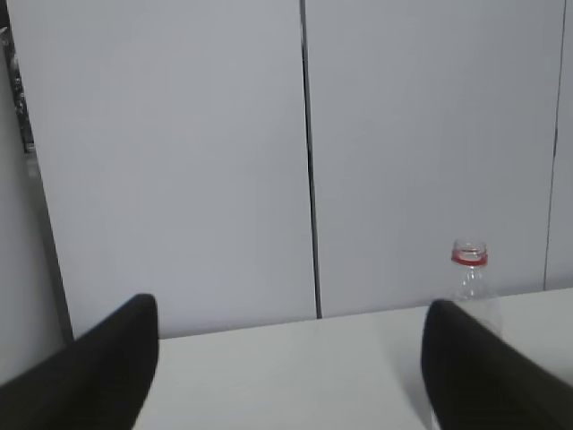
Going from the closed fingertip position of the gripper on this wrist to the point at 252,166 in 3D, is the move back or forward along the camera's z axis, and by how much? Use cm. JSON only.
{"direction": "forward", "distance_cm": 53.1}

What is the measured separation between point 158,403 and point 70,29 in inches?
19.33

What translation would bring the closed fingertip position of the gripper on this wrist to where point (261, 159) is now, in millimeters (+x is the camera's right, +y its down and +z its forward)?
(-39, -94, 529)

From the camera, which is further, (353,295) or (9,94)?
(353,295)

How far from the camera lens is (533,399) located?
0.245 ft

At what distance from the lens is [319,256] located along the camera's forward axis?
0.703 m

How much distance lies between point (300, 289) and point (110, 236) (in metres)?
0.304

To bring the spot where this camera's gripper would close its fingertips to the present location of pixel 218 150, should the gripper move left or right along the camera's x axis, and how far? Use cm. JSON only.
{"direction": "left", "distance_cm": 10.1}

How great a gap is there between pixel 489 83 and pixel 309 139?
0.917ft

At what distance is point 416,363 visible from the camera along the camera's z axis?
602mm

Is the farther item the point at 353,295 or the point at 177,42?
the point at 353,295

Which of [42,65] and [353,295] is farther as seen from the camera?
[353,295]

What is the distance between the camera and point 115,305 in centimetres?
69.0

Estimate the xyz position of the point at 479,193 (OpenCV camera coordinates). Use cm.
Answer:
(30.7, -1.1, 70.6)

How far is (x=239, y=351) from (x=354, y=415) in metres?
0.202

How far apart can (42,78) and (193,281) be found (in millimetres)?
355

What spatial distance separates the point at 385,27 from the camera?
61.8 centimetres

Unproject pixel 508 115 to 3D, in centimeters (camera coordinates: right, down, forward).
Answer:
(33.7, -13.0, 67.5)

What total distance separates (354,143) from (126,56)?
339 mm

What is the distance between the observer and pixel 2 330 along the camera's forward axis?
57.7 centimetres

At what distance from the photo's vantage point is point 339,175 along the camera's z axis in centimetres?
66.9

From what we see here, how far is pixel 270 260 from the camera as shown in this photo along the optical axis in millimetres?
695

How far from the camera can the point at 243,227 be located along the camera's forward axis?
67.6 cm

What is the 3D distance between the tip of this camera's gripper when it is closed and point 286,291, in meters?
0.604

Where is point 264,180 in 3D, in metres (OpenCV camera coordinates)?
(-0.033, -0.031, 0.659)
